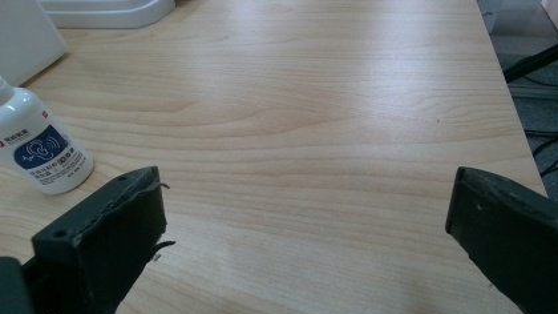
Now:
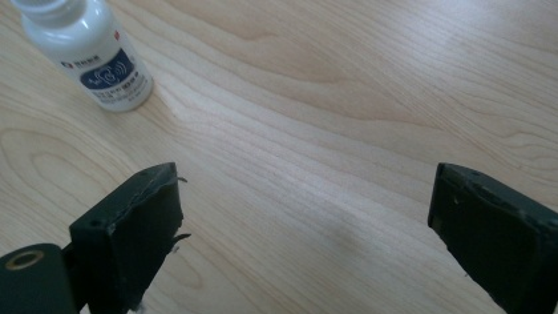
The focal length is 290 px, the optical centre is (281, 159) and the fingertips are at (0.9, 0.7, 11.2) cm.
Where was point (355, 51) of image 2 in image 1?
[266, 91]
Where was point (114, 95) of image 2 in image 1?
[52, 171]
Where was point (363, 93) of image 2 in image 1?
[280, 115]
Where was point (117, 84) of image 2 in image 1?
[52, 158]
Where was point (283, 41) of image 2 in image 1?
[205, 104]
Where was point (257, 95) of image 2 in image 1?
[187, 144]
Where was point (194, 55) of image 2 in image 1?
[130, 134]
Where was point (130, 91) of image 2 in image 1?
[68, 166]
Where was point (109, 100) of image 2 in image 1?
[48, 178]
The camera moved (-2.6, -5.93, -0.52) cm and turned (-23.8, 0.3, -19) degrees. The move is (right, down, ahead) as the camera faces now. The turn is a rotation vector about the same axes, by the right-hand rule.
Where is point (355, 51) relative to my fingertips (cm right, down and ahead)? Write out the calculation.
In image 1: (266, 91)
Lens distortion: small
Corrected for the turn = (266, 91) rotated by (23.8, -0.3, 19) degrees = (312, -59)
Disparity in y = -59 - 51 = -110 px
Pixels from centre = -59 - 159 = -218 px
Depth = (focal length · move down - pixels from centre · move ahead) / disparity = (290 · (-5.93) - (-218) · (-0.52)) / (-110) = (-1719.7 - 113.36) / (-110) = -1833.06 / (-110) = 16.7 cm
Right of the camera = (x - centre x) · depth / focal length = (355 - 281) · 16.7 / 290 = 4.3 cm
Down from the camera = (y - centre y) · depth / focal length = (51 - 159) · 16.7 / 290 = -6.2 cm
From the fingertips = (right, down, depth) - fingertips = (4.3, -6.2, 16.7) - (0.9, 0.7, 11.2) = (3.4, -6.9, 5.5) cm
Would the fingertips close on that exact spot? no
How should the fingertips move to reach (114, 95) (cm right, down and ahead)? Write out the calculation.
In image 1: (52, 171)
Lens distortion: small
Corrected for the turn = (52, 171) rotated by (23.8, -0.3, 19) degrees = (50, -43)
Disparity in y = -43 - 95 = -138 px
Pixels from centre = -43 - 159 = -202 px
Depth = (focal length · move down - pixels from centre · move ahead) / disparity = (290 · (-5.93) - (-202) · (-0.52)) / (-138) = (-1719.7 - 105.04) / (-138) = -1824.74 / (-138) = 13.2 cm
Right of the camera = (x - centre x) · depth / focal length = (114 - 281) · 13.2 / 290 = -7.6 cm
Down from the camera = (y - centre y) · depth / focal length = (95 - 159) · 13.2 / 290 = -2.9 cm
From the fingertips = (right, down, depth) - fingertips = (-7.6, -2.9, 13.2) - (0.9, 0.7, 11.2) = (-8.5, -3.6, 2.0) cm
Would the fingertips close on that exact spot? no
